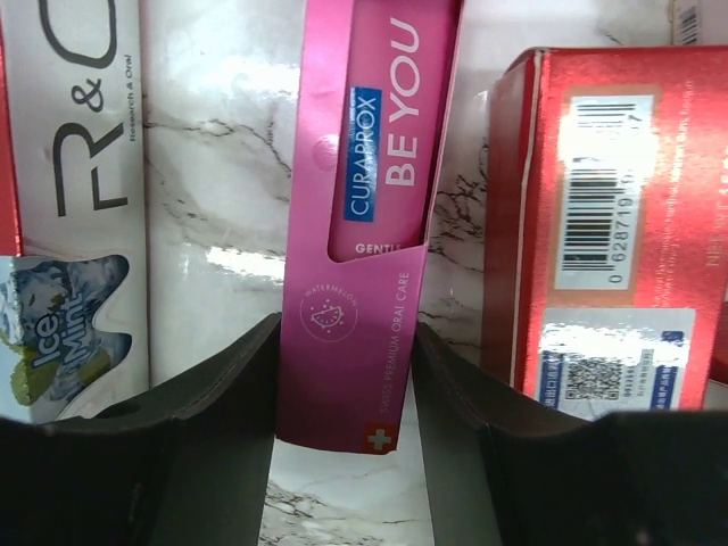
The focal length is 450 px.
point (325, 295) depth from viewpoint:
11.5 cm
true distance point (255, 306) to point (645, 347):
11.6 cm
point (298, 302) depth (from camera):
11.6 cm
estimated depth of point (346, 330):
11.8 cm
